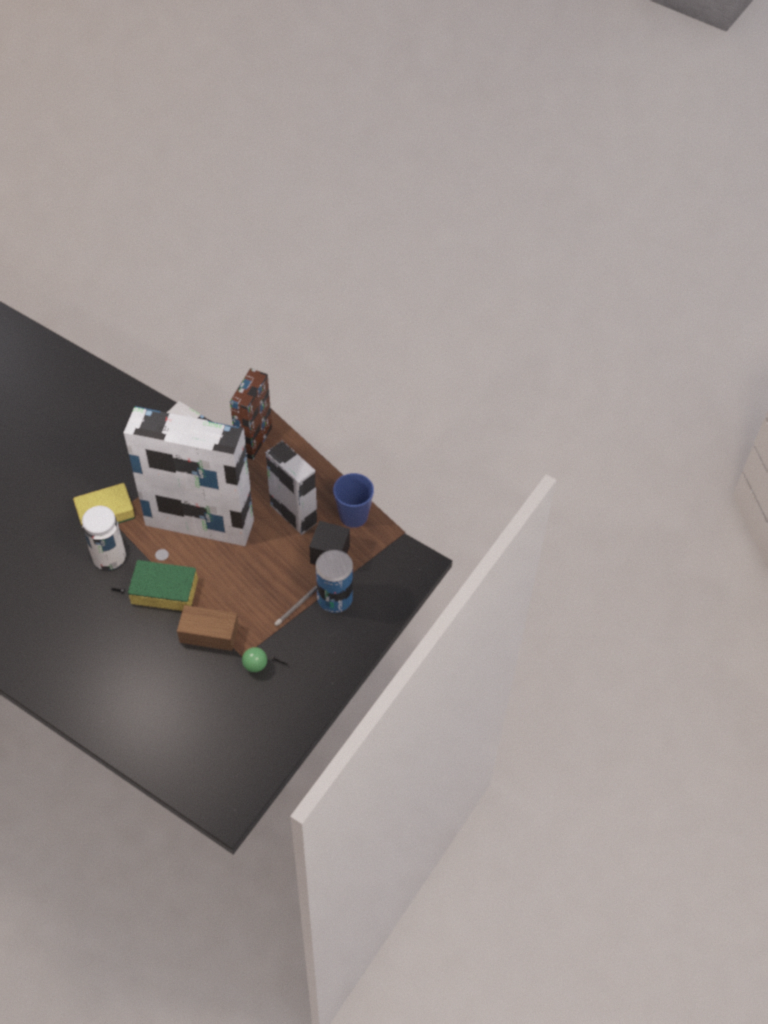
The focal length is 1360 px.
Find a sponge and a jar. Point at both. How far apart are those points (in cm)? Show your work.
Sponge: at (162, 585), depth ≈ 251.0 cm
Jar: at (103, 538), depth ≈ 247.9 cm
Gap across the image ≈ 13.4 cm
Depth gap = 251.0 - 247.9 = 3.1 cm
Total distance = √(gap across the image² + depth gap²) = √(13.4² + 3.1²) = 13.8 cm
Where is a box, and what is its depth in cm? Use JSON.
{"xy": [252, 410], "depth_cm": 261.0}
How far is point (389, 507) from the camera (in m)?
3.751
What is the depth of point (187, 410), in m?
2.575
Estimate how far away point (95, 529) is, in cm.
246.5
